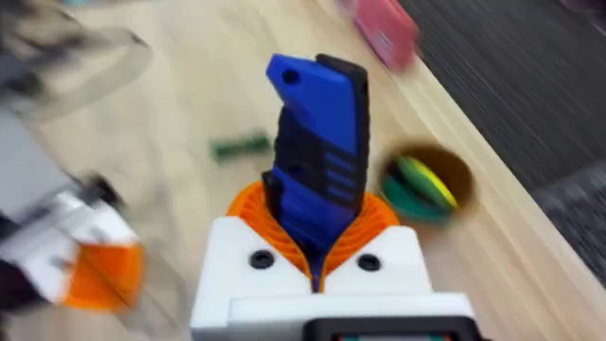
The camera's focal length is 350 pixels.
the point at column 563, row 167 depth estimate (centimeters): 180.1
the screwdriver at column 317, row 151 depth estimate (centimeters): 15.4
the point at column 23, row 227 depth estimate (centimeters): 30.3
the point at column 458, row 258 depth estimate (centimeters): 52.3
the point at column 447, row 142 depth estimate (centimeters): 63.2
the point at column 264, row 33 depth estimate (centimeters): 75.1
